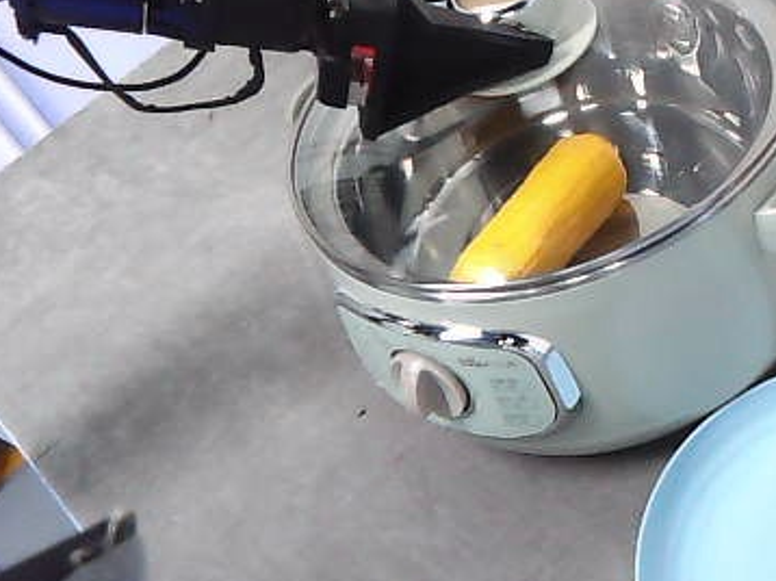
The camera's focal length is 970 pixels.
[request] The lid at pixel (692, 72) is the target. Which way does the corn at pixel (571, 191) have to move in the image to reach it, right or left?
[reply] Right
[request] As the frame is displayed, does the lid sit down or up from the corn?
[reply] Up
